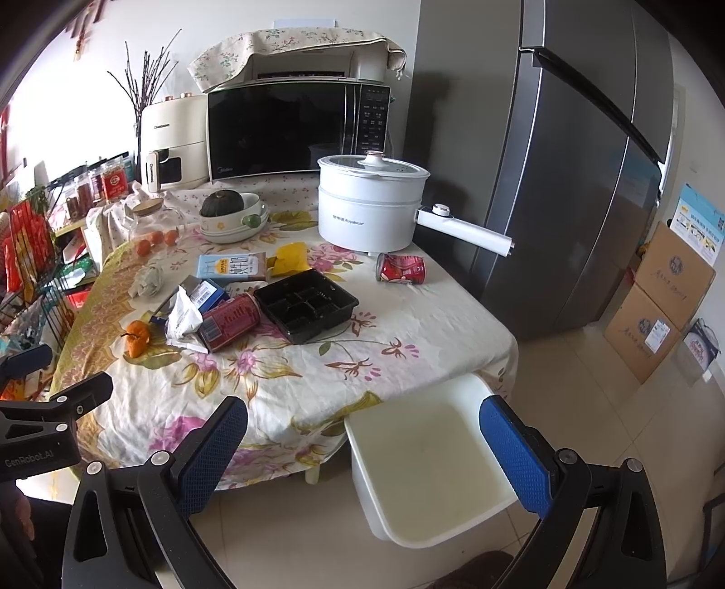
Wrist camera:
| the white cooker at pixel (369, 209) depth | 48.9cm |
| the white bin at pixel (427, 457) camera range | 47.5cm |
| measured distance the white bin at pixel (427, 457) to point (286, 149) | 75.4cm |
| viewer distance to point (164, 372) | 29.8cm |
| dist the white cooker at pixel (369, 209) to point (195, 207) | 50.0cm |
